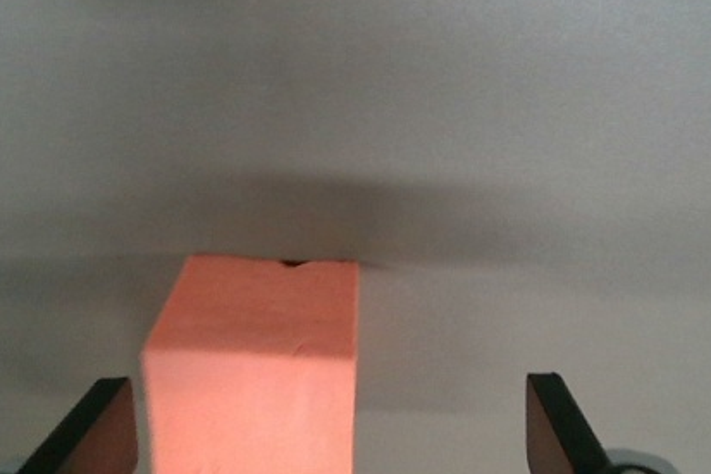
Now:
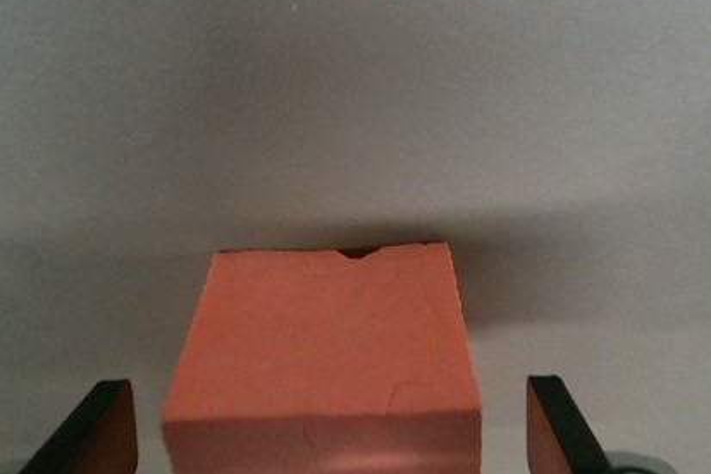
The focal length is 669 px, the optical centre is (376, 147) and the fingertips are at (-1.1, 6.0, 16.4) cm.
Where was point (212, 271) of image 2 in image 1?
[187, 266]
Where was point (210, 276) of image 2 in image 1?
[185, 269]
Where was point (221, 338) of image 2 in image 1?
[191, 305]
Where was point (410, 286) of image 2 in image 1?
[328, 284]
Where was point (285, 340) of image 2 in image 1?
[235, 310]
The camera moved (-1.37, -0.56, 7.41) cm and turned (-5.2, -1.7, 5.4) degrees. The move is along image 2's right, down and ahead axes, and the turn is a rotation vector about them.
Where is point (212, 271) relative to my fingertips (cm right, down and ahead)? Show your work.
Match in image 1: (187, 266)
Lens distortion: small
With the camera's turn undone = (187, 266) rotated by (5.2, 1.7, -5.4) degrees = (219, 220)
Disparity in y = 220 - 271 = -51 px
Pixels from centre = 220 - 147 = 73 px
Depth = (focal length * move down - pixels from centre * move ahead) / disparity = (669 * (-0.56) - 73 * 7.41) / (-51) = (-374.64 - 540.93) / (-51) = -915.57 / (-51) = 18.0 cm
Right of the camera = (x - centre x) * depth / focal length = (212 - 376) * 18.0 / 669 = -4.4 cm
Down from the camera = (y - centre y) * depth / focal length = (271 - 147) * 18.0 / 669 = 3.3 cm
Offset = (right, down, depth) - fingertips = (-4.4, 3.3, 18.0) - (-1.1, 6.0, 16.4) = (-3.3, -2.7, 1.6) cm
Is that point where the fingertips would close? no
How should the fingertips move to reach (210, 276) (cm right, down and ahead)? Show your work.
Match in image 1: (185, 269)
Lens distortion: small
With the camera's turn undone = (185, 269) rotated by (5.2, 1.7, -5.4) degrees = (218, 223)
Disparity in y = 223 - 276 = -53 px
Pixels from centre = 223 - 147 = 76 px
Depth = (focal length * move down - pixels from centre * move ahead) / disparity = (669 * (-0.56) - 76 * 7.41) / (-53) = (-374.64 - 563.16) / (-53) = -937.8 / (-53) = 17.7 cm
Right of the camera = (x - centre x) * depth / focal length = (210 - 376) * 17.7 / 669 = -4.4 cm
Down from the camera = (y - centre y) * depth / focal length = (276 - 147) * 17.7 / 669 = 3.4 cm
Offset = (right, down, depth) - fingertips = (-4.4, 3.4, 17.7) - (-1.1, 6.0, 16.4) = (-3.3, -2.6, 1.3) cm
Is that point where the fingertips would close? no
